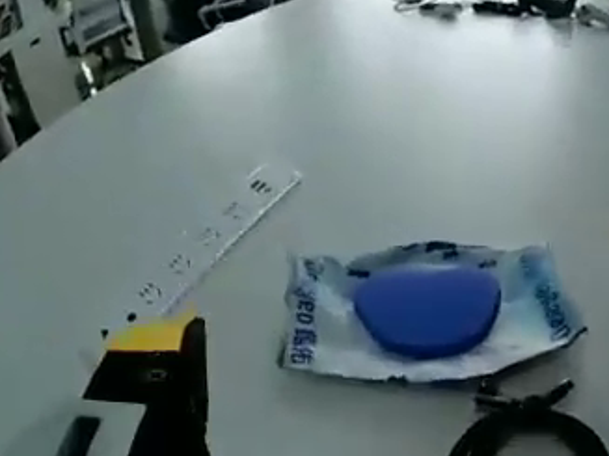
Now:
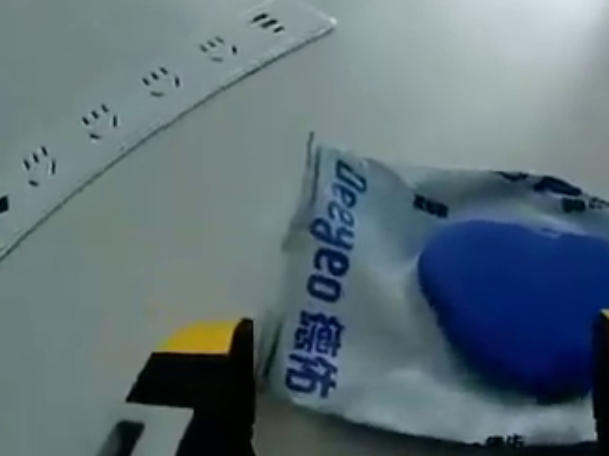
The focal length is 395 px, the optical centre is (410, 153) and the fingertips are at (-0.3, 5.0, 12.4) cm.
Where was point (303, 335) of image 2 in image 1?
[297, 339]
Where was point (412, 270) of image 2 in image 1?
[351, 307]
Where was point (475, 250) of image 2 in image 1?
[385, 289]
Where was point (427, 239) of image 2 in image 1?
[356, 290]
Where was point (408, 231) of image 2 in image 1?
[346, 288]
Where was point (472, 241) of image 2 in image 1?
[383, 285]
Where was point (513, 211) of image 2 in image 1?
[410, 265]
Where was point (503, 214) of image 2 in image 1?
[404, 268]
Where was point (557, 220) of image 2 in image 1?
[438, 265]
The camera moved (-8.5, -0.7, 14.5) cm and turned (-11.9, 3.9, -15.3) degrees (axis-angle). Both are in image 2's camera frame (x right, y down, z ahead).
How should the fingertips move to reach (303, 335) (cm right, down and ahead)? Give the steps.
Match in image 1: (297, 339)
Lens distortion: too large to triangulate
Depth by eye ≈ 11.1 cm
Right of the camera ≈ -3.3 cm
Down from the camera ≈ 5.7 cm
From the fingertips = (right, down, depth) − fingertips = (-3.3, 5.7, 11.1) − (-0.3, 5.0, 12.4) = (-3.0, 0.7, -1.3) cm
Would closing now pinch that exact spot? maybe
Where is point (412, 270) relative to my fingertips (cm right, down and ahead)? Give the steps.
Match in image 1: (351, 307)
Lens distortion: too large to triangulate
Depth by eye ≈ 14.3 cm
Right of the camera ≈ 0.1 cm
Down from the camera ≈ 4.4 cm
From the fingertips = (right, down, depth) − fingertips = (0.1, 4.4, 14.3) − (-0.3, 5.0, 12.4) = (0.4, -0.6, 1.9) cm
Would closing now pinch that exact spot? no
